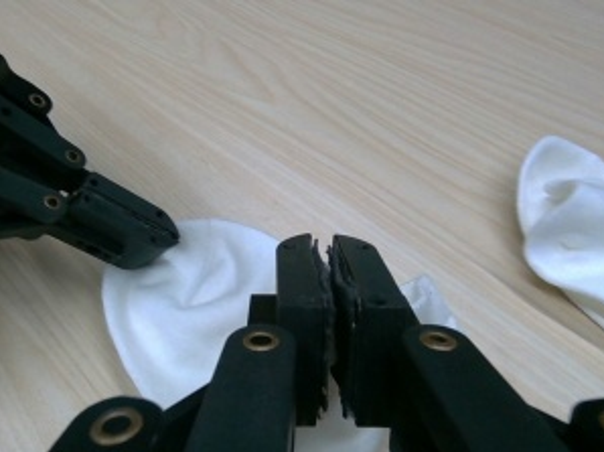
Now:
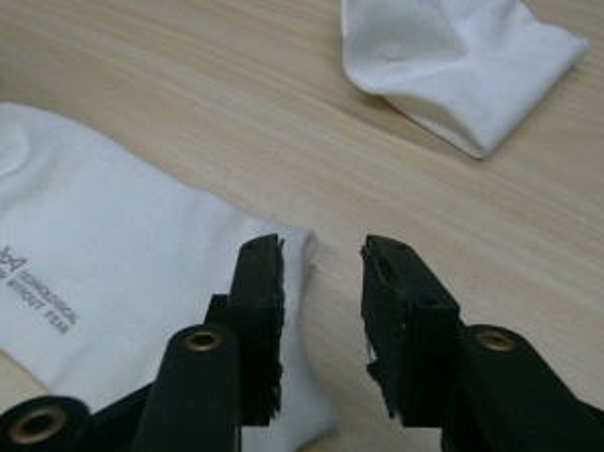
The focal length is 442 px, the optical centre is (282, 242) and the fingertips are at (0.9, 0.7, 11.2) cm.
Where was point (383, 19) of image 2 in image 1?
[576, 216]
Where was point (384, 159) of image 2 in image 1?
[558, 354]
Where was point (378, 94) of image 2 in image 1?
[556, 285]
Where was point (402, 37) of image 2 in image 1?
[588, 232]
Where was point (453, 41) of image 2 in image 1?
out of view
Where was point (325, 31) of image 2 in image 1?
[487, 190]
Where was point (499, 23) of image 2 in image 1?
out of view
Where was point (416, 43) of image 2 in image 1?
[599, 238]
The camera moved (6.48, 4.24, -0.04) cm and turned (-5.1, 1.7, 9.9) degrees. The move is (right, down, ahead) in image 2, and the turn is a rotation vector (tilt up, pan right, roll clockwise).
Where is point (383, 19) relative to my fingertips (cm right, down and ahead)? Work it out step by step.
Same point in image 1: (576, 216)
Lens distortion: small
Without the rotation = (576, 216) rotated by (5.1, -1.7, -9.9) degrees = (549, 128)
Disparity in x = 549 − 383 = 166 px
Pixels from centre = 549 − 282 = 267 px
Depth = (focal length × move right − pixels from centre × move ahead) / disparity = (442 × 6.48 − 267 × (-0.04)) / 166 = (2864.16 − (-10.68)) / 166 = 2874.84 / 166 = 17.3 cm
Right of the camera = (x − centre x) × depth / focal length = (383 − 282) × 17.3 / 442 = 4.0 cm
Down from the camera = (y − centre y) × depth / focal length = (19 − 242) × 17.3 / 442 = -8.7 cm
From the fingertips = (right, down, depth) − fingertips = (4.0, -8.7, 17.3) − (0.9, 0.7, 11.2) = (3.1, -9.4, 6.1) cm
Between the fingers? no
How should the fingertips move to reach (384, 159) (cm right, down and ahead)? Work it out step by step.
Same point in image 1: (558, 354)
Lens distortion: small
Without the rotation = (558, 354) rotated by (5.1, -1.7, -9.9) degrees = (548, 265)
Disparity in x = 548 − 384 = 164 px
Pixels from centre = 548 − 282 = 266 px
Depth = (focal length × move right − pixels from centre × move ahead) / disparity = (442 × 6.48 − 266 × (-0.04)) / 164 = (2864.16 − (-10.64)) / 164 = 2874.8 / 164 = 17.5 cm
Right of the camera = (x − centre x) × depth / focal length = (384 − 282) × 17.5 / 442 = 4.0 cm
Down from the camera = (y − centre y) × depth / focal length = (159 − 242) × 17.5 / 442 = -3.3 cm
From the fingertips = (right, down, depth) − fingertips = (4.0, -3.3, 17.5) − (0.9, 0.7, 11.2) = (3.1, -4.0, 6.3) cm
Between the fingers? no
